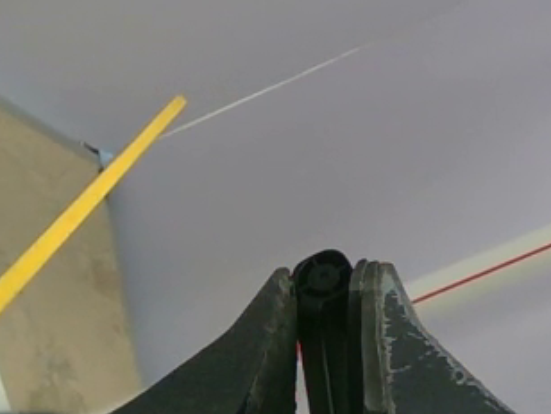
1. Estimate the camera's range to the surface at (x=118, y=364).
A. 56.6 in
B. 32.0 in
B
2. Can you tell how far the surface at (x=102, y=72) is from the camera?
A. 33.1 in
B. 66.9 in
A
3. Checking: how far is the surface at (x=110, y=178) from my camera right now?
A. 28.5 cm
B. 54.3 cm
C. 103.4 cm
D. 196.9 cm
A
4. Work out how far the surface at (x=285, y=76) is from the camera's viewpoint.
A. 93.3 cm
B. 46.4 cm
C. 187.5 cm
A
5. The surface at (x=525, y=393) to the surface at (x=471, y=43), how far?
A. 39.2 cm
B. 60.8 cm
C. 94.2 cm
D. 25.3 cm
A
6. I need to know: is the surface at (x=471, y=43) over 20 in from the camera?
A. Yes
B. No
A
